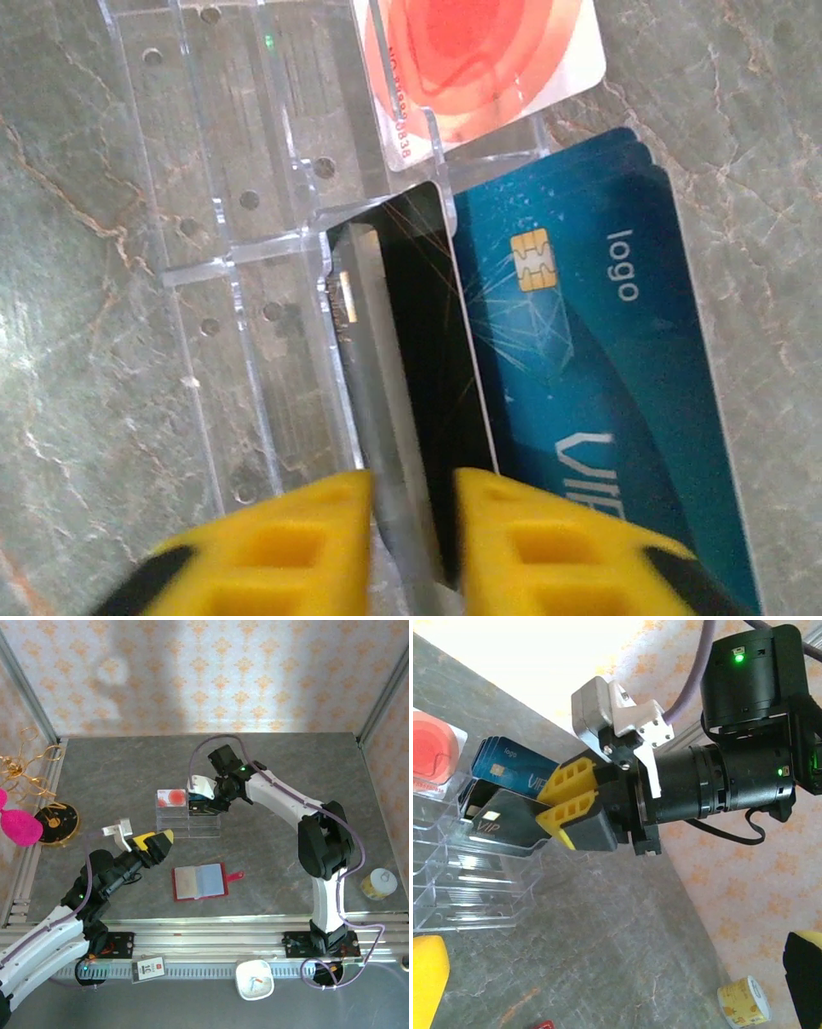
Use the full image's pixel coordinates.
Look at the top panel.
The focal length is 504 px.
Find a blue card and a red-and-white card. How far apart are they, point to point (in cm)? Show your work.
Blue card: at (578, 385), depth ≈ 8.8 cm
Red-and-white card: at (481, 63), depth ≈ 10.0 cm
Gap across the image ≈ 6.5 cm
Depth gap = 10.0 - 8.8 = 1.2 cm
Total distance = sqrt(gap across the image^2 + depth gap^2) = sqrt(6.5^2 + 1.2^2) = 6.6 cm
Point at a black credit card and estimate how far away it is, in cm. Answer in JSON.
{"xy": [416, 335], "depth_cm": 10.6}
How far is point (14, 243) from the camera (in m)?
0.170
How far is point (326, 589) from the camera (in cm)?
5.7
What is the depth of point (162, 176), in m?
0.179
